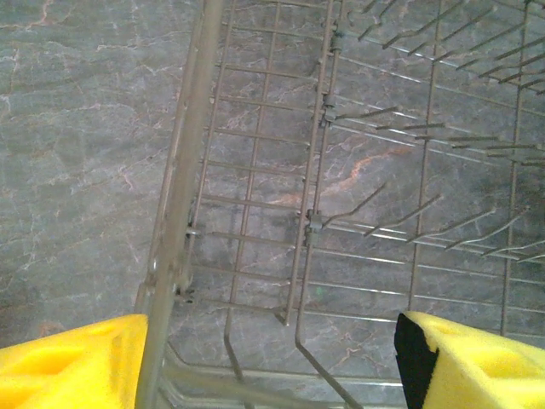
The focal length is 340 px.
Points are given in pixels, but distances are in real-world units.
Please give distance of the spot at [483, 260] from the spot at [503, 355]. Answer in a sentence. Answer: The spot at [483, 260] and the spot at [503, 355] are 36.7 cm apart.
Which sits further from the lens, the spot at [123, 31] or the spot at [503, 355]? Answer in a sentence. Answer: Between the spot at [503, 355] and the spot at [123, 31], the one lying at greater depth is the spot at [123, 31].
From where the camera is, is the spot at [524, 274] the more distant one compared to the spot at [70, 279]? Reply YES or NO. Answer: YES
